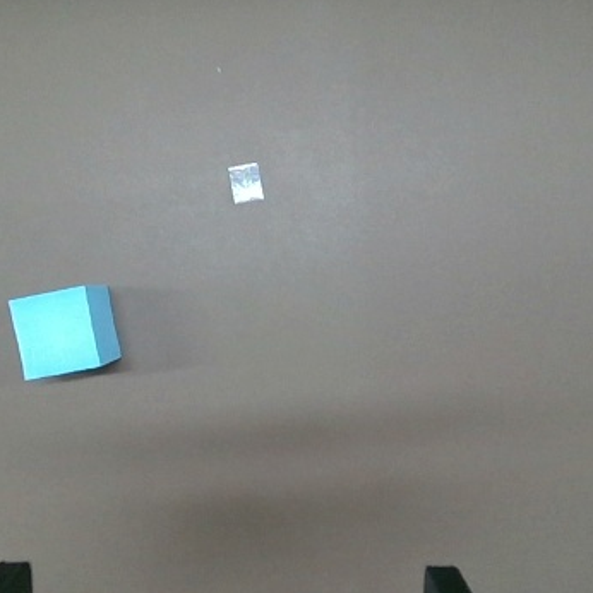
Question: To come at the blue block at [64, 328] from its side facing the gripper, should you approach it from its right or left, in the camera's view?
a: left
b: right
Answer: b: right

Question: If the image were flipped only top to bottom, which side of the blue block at [64, 328] would the small pale scrap at [245, 184] be on, left or right?
a: left
b: right
Answer: b: right

Question: If the photo is revealed on screen with an upward wipe, which of the small pale scrap at [245, 184] or the blue block at [64, 328] shows up first?
a: the blue block
b: the small pale scrap
Answer: a: the blue block

Question: After mirroring the image top-to-bottom, which would appear higher, the blue block at [64, 328] or the small pale scrap at [245, 184]?
a: the blue block
b: the small pale scrap
Answer: a: the blue block

